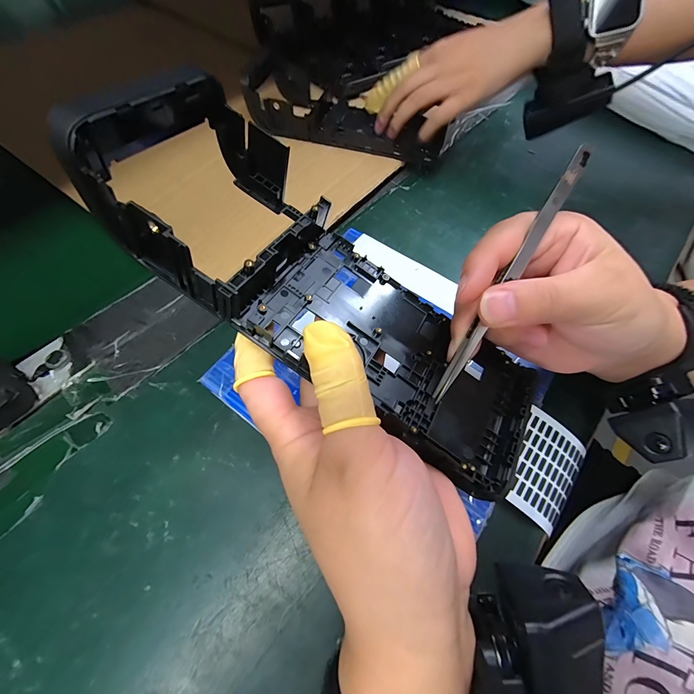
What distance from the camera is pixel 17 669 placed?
16.2cm

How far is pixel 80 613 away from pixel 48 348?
0.573ft

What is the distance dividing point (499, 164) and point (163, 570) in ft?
1.57

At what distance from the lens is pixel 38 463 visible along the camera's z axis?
0.20 metres

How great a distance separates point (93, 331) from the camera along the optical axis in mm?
247

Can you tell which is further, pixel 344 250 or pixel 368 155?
pixel 368 155

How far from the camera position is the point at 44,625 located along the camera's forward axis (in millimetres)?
172

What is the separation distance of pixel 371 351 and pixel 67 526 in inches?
8.28

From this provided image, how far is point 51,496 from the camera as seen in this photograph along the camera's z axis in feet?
0.65

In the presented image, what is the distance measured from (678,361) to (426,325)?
146 millimetres

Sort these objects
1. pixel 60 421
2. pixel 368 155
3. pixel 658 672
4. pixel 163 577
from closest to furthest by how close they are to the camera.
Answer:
1. pixel 658 672
2. pixel 163 577
3. pixel 60 421
4. pixel 368 155

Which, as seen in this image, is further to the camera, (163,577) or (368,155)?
(368,155)

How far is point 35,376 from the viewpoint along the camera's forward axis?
228 millimetres

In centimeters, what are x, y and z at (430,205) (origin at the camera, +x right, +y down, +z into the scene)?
(8.6, -14.5, 32.9)

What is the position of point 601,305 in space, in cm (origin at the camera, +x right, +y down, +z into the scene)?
(10.4, -1.7, 13.1)

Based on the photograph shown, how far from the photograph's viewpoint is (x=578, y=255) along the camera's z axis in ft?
0.47

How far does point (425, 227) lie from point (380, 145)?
10.3cm

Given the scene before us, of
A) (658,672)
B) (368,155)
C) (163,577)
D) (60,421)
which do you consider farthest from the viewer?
(368,155)

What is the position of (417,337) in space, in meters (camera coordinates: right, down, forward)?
(0.036, -0.005, 0.164)

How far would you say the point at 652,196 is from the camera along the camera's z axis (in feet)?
1.20

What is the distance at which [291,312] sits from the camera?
148 mm

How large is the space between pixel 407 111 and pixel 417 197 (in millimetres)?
79

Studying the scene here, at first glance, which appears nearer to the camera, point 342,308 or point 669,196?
point 342,308
